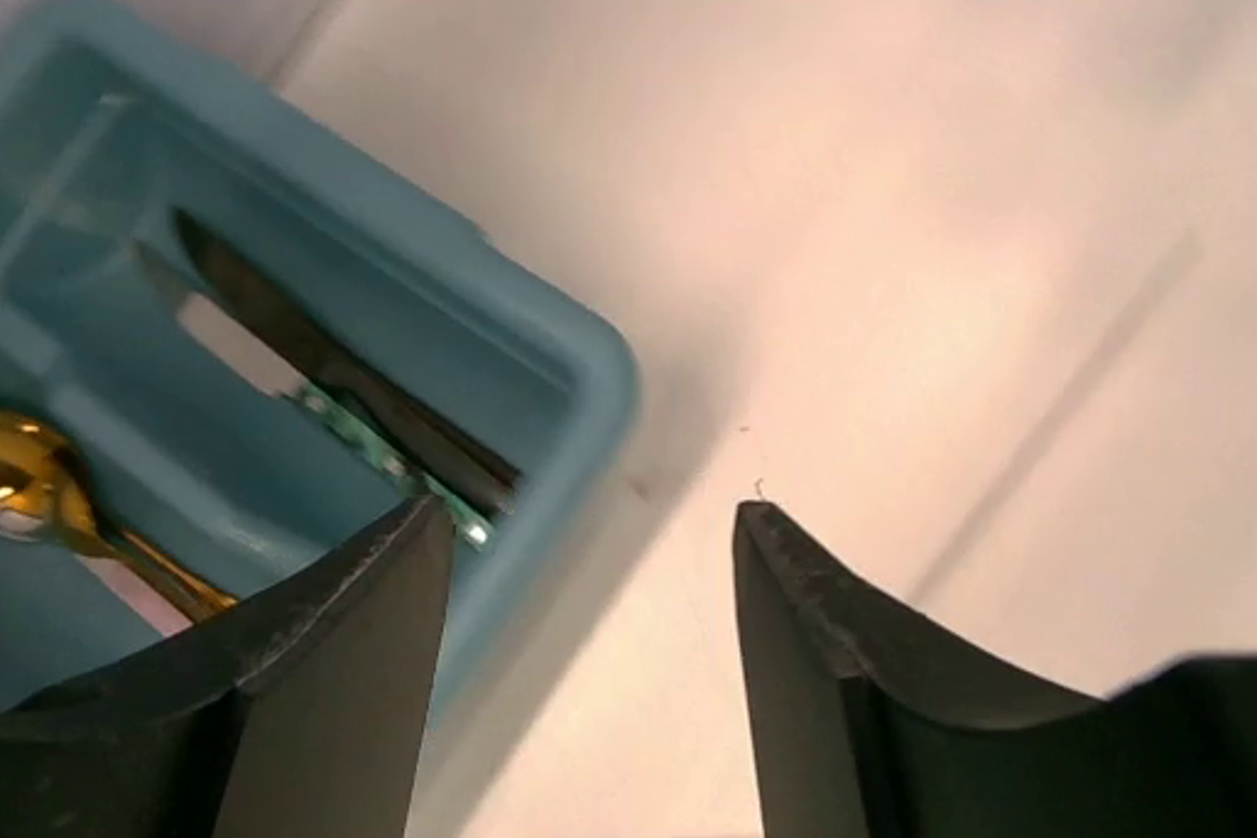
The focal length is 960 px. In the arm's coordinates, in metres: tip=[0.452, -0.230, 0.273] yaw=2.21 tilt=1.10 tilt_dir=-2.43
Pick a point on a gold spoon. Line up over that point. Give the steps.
Gold spoon: pixel (3, 481)
Spot straight below the gripper: (693, 582)
Offset right in the image ≈ -0.295 m
Offset up in the image ≈ 0.040 m
Image right, in the arm's axes = (cos(yaw), sin(yaw)) = (cos(2.21), sin(2.21)) = (-0.597, 0.803)
Image up, in the arm's axes = (-sin(yaw), cos(yaw)) = (-0.803, -0.597)
Move = offset right * image right + offset up * image up = -0.295 * (-0.597, 0.803) + 0.040 * (-0.803, -0.597) = (0.144, -0.261) m
New position = tip + move = (0.452, -0.230) + (0.144, -0.261) = (0.596, -0.491) m
Distance to move = sqrt(0.144^2 + (-0.261)^2) = 0.298 m
Lined up before moving (within 0.02 m)? 0.298 >= 0.02, so no
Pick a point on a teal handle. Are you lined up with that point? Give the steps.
Teal handle: pixel (393, 476)
Spot straight below the gripper: (693, 582)
Offset right in the image ≈ -0.126 m
Offset up in the image ≈ 0.043 m
Image right, in the arm's axes = (cos(yaw), sin(yaw)) = (cos(2.21), sin(2.21)) = (-0.597, 0.803)
Image up, in the arm's axes = (-sin(yaw), cos(yaw)) = (-0.803, -0.597)
Move = offset right * image right + offset up * image up = -0.126 * (-0.597, 0.803) + 0.043 * (-0.803, -0.597) = (0.041, -0.127) m
New position = tip + move = (0.452, -0.230) + (0.041, -0.127) = (0.493, -0.357) m
Distance to move = sqrt(0.041^2 + (-0.127)^2) = 0.133 m
Lined up (within 0.02 m)? 0.133 >= 0.02, so no
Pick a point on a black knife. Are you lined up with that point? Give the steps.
Black knife: pixel (336, 378)
Spot straight below the gripper: (693, 582)
Offset right in the image ≈ -0.153 m
Offset up in the image ≈ 0.085 m
Image right, in the arm's axes = (cos(yaw), sin(yaw)) = (cos(2.21), sin(2.21)) = (-0.597, 0.803)
Image up, in the arm's axes = (-sin(yaw), cos(yaw)) = (-0.803, -0.597)
Move = offset right * image right + offset up * image up = -0.153 * (-0.597, 0.803) + 0.085 * (-0.803, -0.597) = (0.023, -0.174) m
New position = tip + move = (0.452, -0.230) + (0.023, -0.174) = (0.475, -0.404) m
Distance to move = sqrt(0.023^2 + (-0.174)^2) = 0.176 m
Lined up (within 0.02 m)? 0.176 >= 0.02, so no
